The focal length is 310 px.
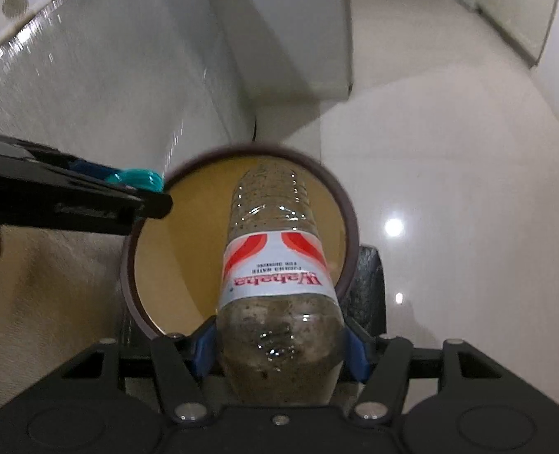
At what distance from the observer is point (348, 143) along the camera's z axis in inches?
39.48

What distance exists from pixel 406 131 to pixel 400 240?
0.440 meters

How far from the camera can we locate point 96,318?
36.0 centimetres

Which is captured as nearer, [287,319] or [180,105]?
[287,319]

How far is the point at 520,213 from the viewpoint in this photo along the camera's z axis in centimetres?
77.2

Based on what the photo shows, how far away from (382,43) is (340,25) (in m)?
0.640

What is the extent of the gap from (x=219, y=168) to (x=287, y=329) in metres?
0.290

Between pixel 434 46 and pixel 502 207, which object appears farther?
pixel 434 46

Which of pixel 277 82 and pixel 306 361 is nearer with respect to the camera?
pixel 306 361

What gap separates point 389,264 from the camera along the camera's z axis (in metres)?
0.781

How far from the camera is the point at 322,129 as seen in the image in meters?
1.052

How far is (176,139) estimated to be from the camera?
1.932 feet

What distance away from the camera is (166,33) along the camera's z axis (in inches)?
19.83

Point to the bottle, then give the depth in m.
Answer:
(275,266), 0.124 m

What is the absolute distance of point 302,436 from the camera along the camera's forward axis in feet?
0.156

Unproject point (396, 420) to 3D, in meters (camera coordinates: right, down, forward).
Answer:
(0.024, 0.040, 0.051)

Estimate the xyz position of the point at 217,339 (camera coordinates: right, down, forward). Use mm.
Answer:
(-25, 45, 115)

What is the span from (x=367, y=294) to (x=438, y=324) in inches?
12.95
